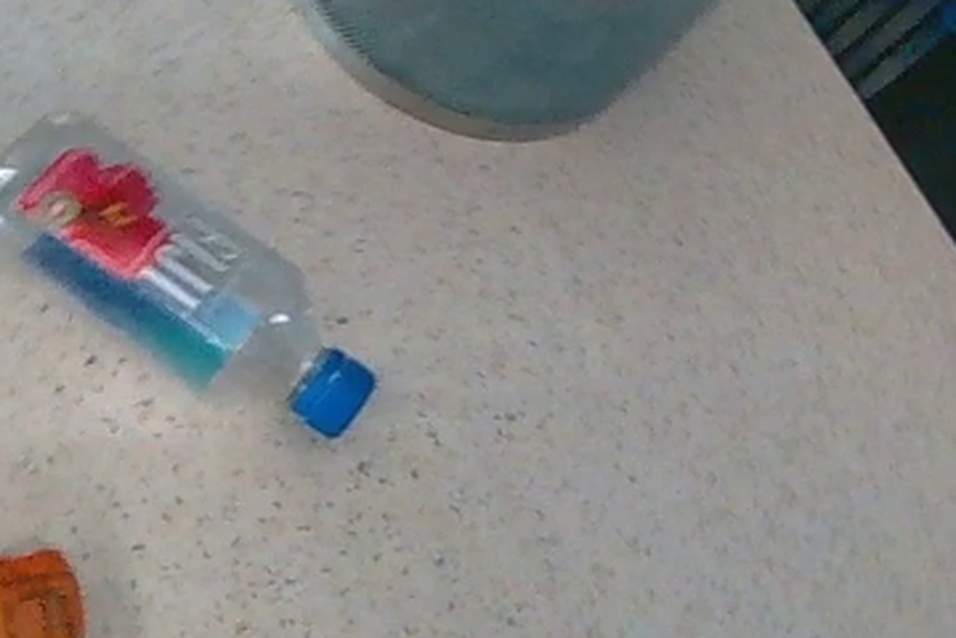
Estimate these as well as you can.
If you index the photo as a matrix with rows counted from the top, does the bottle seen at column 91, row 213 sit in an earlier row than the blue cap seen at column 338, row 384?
yes

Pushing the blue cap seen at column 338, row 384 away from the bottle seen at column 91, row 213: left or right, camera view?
right

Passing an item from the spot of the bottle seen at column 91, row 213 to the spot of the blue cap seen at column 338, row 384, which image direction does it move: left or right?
right

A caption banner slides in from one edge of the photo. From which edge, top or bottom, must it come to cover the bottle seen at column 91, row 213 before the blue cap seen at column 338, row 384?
top

